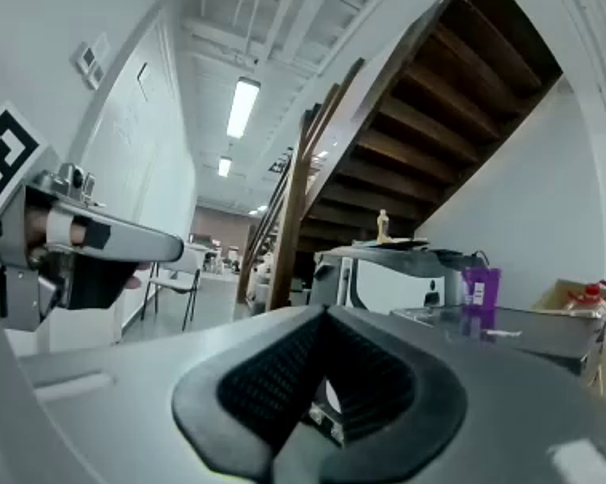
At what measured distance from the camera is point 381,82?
1203mm

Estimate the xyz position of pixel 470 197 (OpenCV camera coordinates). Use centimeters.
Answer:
(148.8, -34.3, 182.0)

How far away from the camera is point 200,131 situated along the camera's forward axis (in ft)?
10.403

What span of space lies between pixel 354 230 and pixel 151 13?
2.356 m

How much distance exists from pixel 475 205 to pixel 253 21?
7.573ft

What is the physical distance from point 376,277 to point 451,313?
1.267 ft

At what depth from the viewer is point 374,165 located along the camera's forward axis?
1802 millimetres

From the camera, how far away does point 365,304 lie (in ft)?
3.684

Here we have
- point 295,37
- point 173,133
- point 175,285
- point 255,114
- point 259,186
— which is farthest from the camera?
point 259,186

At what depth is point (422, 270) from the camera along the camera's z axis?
3.588 feet

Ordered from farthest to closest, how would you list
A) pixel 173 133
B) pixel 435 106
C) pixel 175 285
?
1. pixel 175 285
2. pixel 173 133
3. pixel 435 106

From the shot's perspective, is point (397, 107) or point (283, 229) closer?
point (397, 107)

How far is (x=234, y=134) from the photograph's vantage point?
2.754 metres

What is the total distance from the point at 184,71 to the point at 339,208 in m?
1.917

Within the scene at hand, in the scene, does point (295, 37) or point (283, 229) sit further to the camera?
point (283, 229)

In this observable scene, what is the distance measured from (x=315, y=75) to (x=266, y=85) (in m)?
0.693

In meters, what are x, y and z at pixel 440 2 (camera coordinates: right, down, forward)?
(0.689, -1.192, 0.718)

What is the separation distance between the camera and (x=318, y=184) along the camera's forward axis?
1.875m

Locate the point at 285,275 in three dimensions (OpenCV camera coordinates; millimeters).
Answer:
(-149, 286, 2083)

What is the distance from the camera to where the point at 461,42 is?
0.955 meters

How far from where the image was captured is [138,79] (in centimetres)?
105.3

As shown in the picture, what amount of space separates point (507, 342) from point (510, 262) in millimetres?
1547

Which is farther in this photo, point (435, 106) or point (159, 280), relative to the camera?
point (159, 280)
